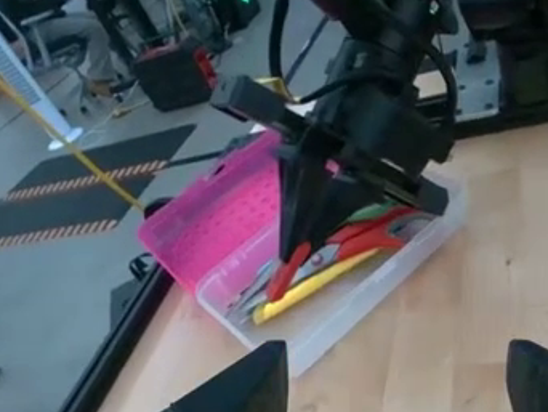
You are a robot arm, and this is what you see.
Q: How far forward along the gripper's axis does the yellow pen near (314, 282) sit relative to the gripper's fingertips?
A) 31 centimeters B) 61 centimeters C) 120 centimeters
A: A
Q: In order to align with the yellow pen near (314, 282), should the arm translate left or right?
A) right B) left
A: B
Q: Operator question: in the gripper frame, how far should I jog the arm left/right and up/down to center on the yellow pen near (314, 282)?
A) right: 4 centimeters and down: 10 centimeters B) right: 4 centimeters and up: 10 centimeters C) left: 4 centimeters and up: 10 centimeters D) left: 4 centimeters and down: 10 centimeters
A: D
